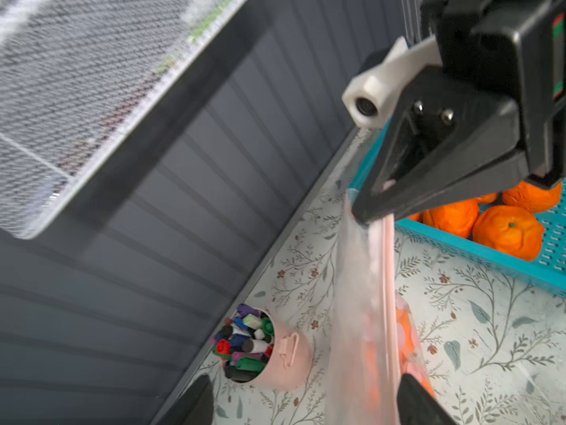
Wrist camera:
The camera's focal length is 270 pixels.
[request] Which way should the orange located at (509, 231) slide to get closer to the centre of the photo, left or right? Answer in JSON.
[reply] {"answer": "left"}
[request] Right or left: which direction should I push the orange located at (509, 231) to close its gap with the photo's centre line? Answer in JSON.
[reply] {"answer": "left"}
